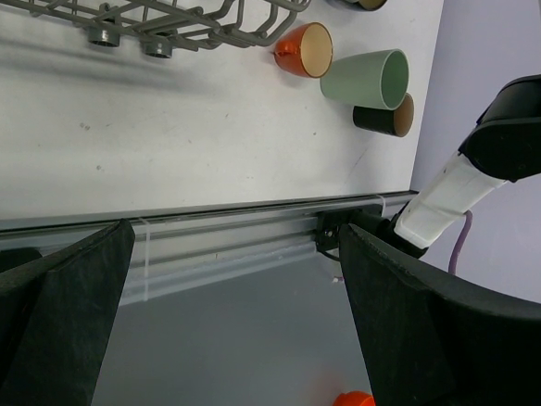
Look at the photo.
Q: If the pale green mug were shoved to the left across the picture, would it head toward the middle or the edge? Answer in JSON.
A: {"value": "the middle"}
Q: Where should a text box go to avoid covering the pale green mug, left or right? Answer in JSON.
A: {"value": "left"}
